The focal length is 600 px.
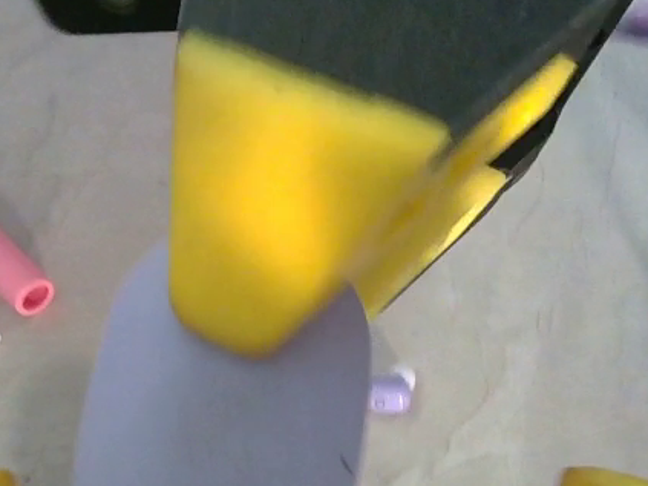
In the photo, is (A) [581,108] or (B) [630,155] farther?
(A) [581,108]

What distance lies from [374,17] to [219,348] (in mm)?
46

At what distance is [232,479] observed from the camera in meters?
0.078

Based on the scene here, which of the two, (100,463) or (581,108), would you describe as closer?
(100,463)

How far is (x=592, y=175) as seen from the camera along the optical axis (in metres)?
0.385

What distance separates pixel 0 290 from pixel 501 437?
0.249m

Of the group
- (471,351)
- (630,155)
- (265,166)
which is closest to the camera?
(265,166)

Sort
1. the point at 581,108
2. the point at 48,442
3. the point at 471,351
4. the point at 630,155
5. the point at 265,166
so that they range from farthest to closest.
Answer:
the point at 581,108, the point at 630,155, the point at 471,351, the point at 48,442, the point at 265,166

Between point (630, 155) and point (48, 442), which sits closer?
point (48, 442)

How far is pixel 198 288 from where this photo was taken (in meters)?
0.078

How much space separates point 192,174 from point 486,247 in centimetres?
28.6

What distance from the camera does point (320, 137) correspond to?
0.068m

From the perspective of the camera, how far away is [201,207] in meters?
0.074

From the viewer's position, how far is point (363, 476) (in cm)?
24.7

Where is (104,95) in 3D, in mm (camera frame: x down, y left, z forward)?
(-108, 161, 436)

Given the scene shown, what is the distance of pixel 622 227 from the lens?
353mm

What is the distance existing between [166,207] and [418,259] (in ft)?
0.883

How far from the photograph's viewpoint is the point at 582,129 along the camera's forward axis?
0.418m

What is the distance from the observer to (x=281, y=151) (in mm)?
69

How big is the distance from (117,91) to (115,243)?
0.159m

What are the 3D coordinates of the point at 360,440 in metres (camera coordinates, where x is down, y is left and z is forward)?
(0.027, -0.005, 0.080)

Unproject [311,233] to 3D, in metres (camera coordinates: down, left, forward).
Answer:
(-0.001, 0.002, 0.072)
